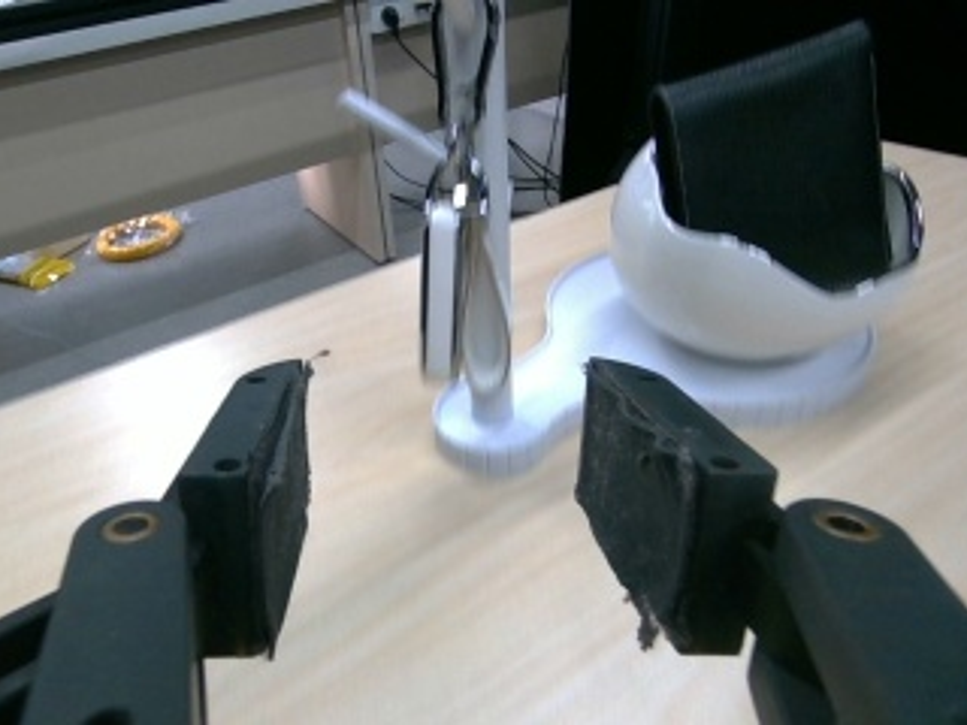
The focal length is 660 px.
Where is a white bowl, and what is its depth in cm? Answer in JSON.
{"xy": [711, 294], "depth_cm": 28.3}
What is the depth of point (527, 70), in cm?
162.9
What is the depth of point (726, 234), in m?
0.296
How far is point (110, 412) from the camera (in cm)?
37.9
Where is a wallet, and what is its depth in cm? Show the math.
Position in the image: (763, 125)
Opposite edges: (658, 172), (881, 152)
Apparent span = √((881 − 658)² + (172 − 152)²) = 224 px
Actual span ≈ 10.2 cm
Depth = focal length × actual span / apparent span = 660 × 10.2 / 224 = 30.1 cm
